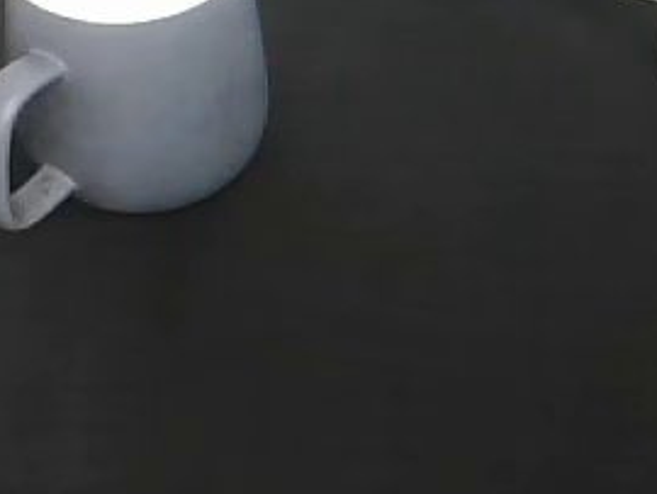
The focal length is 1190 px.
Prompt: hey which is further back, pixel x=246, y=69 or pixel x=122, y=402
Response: pixel x=246, y=69

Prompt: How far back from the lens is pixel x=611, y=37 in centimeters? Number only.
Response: 47.5

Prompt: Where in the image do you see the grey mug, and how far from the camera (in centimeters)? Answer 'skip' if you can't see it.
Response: x=130, y=52, 35.3 cm

